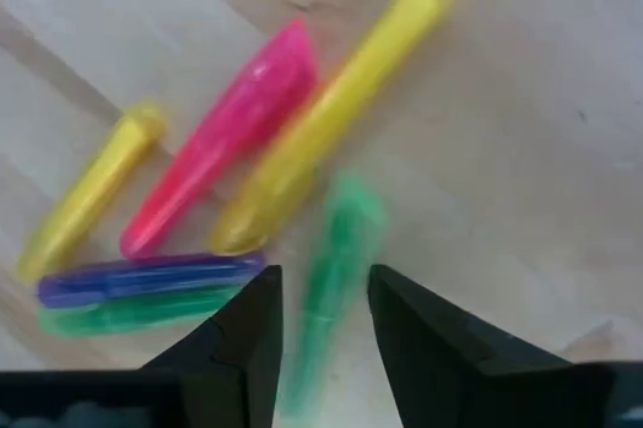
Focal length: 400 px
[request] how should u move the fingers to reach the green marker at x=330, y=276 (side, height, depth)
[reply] 0.1 centimeters left; 0.1 centimeters up; 0.3 centimeters forward
